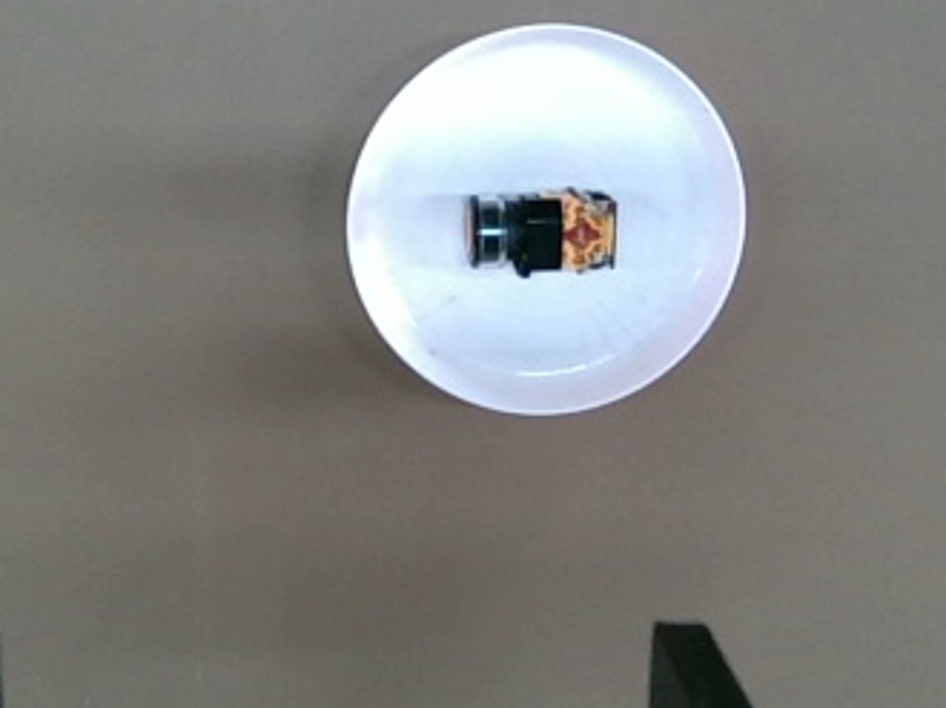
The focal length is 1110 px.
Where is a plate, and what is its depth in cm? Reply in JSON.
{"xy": [531, 110], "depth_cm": 52.0}
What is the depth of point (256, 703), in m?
0.587
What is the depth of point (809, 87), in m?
0.523
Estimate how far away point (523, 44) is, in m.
0.506
